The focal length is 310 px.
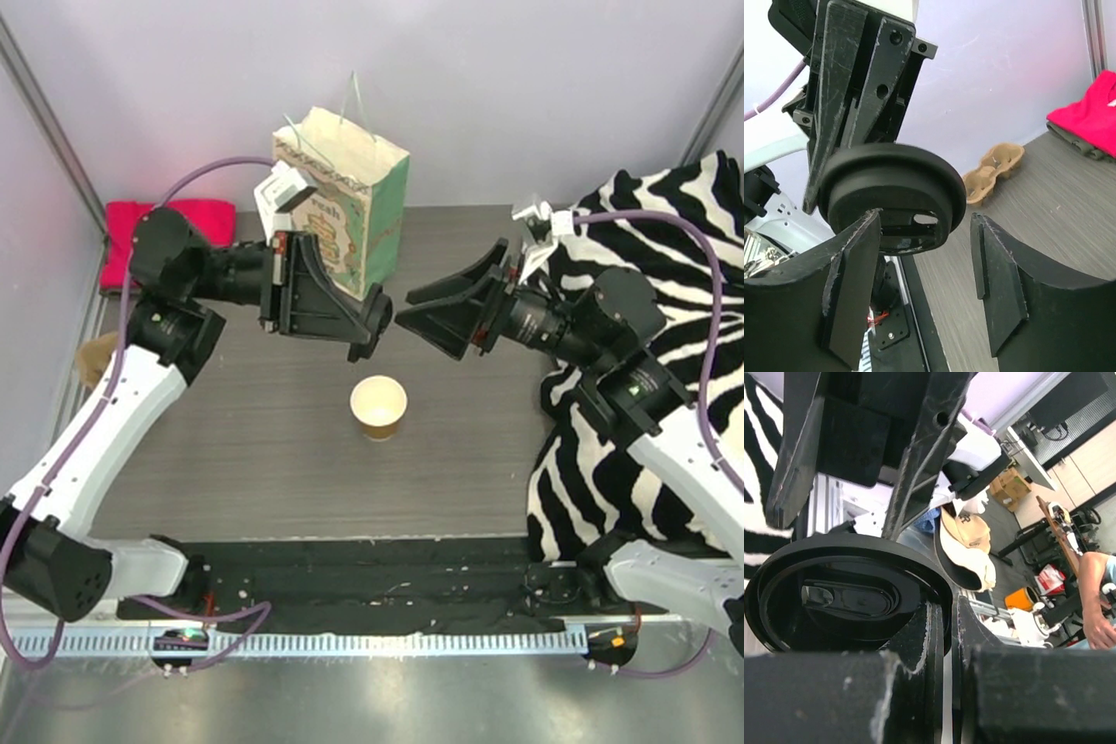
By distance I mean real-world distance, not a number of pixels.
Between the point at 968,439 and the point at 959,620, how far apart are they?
0.349 metres

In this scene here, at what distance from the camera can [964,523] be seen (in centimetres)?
108.6

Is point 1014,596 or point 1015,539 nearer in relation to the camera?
point 1014,596

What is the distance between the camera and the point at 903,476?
16.1cm

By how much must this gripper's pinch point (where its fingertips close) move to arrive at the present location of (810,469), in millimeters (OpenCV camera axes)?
(-73, -68, 22)

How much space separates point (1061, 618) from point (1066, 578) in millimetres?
2903

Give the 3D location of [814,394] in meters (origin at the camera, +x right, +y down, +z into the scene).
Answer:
(-0.058, -0.082, 0.155)

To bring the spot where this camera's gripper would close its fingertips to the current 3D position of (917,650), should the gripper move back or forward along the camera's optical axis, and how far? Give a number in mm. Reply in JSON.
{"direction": "back", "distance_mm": 72}

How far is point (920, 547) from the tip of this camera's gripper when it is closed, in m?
0.831

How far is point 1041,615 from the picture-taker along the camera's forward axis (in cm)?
106.5

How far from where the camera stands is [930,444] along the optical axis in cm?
16.7

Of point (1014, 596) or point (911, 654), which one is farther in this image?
point (1014, 596)

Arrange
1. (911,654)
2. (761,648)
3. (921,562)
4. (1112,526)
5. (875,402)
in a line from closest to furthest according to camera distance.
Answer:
(911,654) → (921,562) → (875,402) → (761,648) → (1112,526)

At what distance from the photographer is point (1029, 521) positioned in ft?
14.504

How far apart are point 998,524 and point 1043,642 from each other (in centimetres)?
325.1

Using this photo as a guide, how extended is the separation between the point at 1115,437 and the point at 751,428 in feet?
15.074

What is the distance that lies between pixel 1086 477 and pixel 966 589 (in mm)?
3867

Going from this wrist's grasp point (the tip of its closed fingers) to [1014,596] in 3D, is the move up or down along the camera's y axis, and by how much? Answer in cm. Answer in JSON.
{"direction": "down", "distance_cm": 36.7}

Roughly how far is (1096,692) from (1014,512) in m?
4.833

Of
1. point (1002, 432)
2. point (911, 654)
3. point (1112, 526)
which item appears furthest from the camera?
point (1112, 526)

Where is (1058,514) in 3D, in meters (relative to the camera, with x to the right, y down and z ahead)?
(1.310, -0.448, 3.017)

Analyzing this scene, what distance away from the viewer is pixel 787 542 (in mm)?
568

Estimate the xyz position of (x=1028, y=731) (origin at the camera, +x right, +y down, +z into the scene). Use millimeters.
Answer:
(10, 17, 28)

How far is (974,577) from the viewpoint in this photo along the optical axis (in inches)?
39.28

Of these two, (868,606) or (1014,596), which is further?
(1014,596)

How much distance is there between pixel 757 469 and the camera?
51.3cm

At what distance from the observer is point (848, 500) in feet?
2.828
